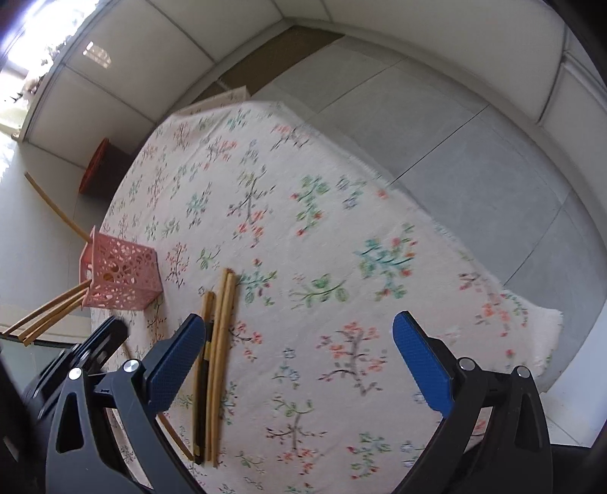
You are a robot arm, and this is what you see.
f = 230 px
[request] how far is it point <188, 71> to the floral tablecloth located at <304, 228>
In inches, please. Write numbers in words.
[reply] Forty-three inches.
[request] If I'm looking through this camera, how far away is the floral tablecloth located at <304, 228>, in inches? Write numbers in words.
[reply] Eight inches.
[request] Tell me how far into the scene point <440, 129> sits, measured from the camera. In inches, please. Write numbers in words.
[reply] Sixteen inches.
[request] Let me check the distance from point <371, 306> to point <197, 150>. In inches, please. Write numbers in words.
[reply] Twelve inches.
[request] How far back from the lens is point <277, 185>, in inches? Write numbers in words.
[reply] Eight inches.
[request] Camera-to-point <197, 150> range, in inches? Write numbers in words.
[reply] Twelve inches.
